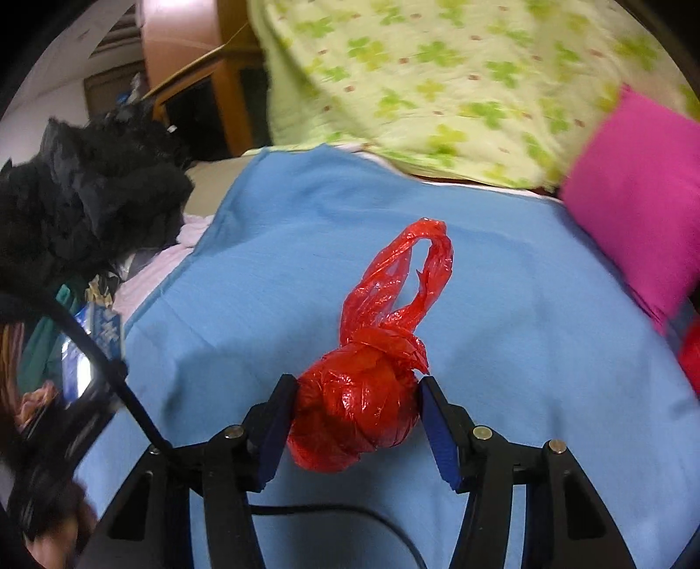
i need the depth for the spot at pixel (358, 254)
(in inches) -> 12.8 inches
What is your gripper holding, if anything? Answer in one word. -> Bag
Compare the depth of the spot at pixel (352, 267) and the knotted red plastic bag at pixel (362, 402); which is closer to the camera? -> the knotted red plastic bag at pixel (362, 402)
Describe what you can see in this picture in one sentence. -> My gripper has a knotted red plastic bag between its two black fingers, above a blue cloth, with a pink pillow to the right, a floral fabric behind and a heap of dark material on the left.
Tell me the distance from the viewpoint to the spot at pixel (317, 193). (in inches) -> 16.7 inches
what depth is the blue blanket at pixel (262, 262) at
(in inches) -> 13.6 inches
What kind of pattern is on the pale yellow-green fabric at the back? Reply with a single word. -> Floral
